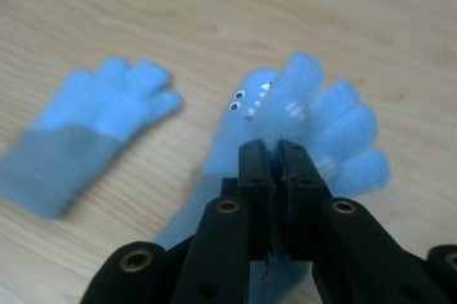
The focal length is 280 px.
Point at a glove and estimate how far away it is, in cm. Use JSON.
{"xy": [93, 127], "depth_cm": 18.1}
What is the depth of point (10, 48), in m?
0.228
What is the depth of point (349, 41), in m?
0.246
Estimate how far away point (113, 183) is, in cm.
17.9
